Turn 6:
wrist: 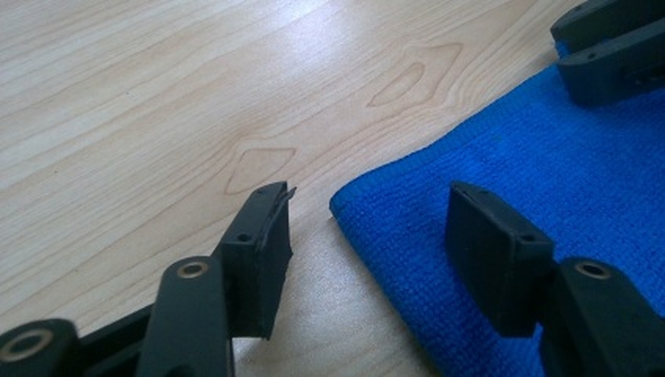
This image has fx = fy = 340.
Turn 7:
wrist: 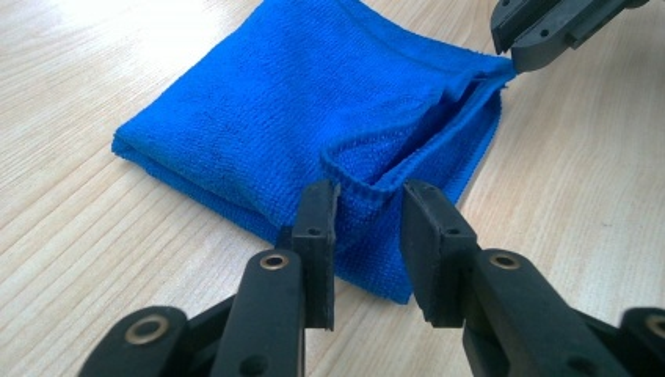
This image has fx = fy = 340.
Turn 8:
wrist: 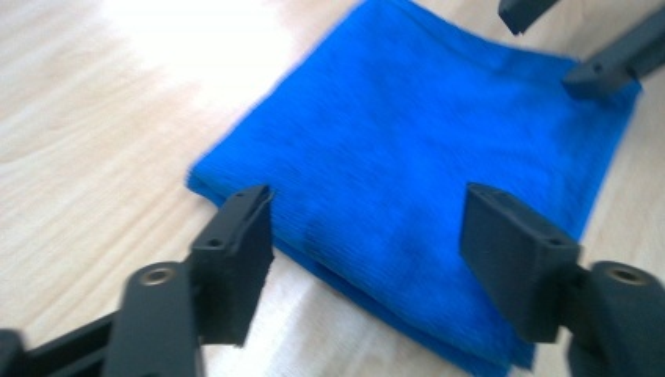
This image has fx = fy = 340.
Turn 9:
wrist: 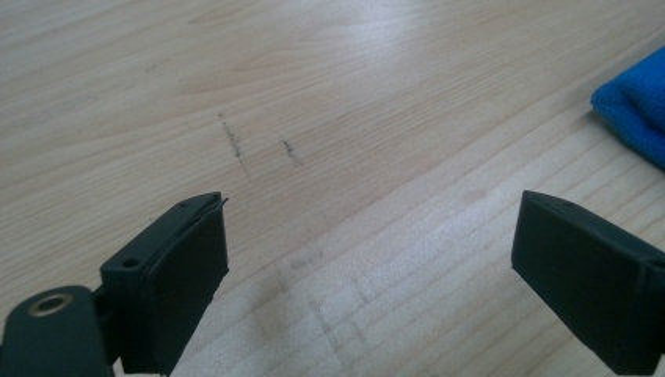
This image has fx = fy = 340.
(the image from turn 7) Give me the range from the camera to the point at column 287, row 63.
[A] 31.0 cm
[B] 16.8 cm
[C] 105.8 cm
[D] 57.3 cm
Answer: B
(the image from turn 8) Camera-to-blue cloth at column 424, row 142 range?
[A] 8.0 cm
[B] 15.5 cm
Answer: B
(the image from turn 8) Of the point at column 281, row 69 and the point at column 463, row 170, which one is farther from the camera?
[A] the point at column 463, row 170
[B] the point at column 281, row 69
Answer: B
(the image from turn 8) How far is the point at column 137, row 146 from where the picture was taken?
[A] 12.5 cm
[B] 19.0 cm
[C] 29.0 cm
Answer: B
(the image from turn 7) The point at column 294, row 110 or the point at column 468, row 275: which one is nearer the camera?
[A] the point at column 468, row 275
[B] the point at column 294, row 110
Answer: A
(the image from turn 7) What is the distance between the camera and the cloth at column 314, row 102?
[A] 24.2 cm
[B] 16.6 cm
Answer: B
